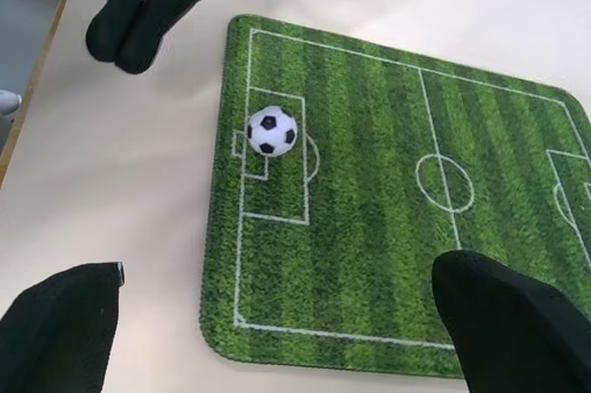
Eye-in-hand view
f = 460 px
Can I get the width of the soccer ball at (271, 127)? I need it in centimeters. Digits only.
2.2
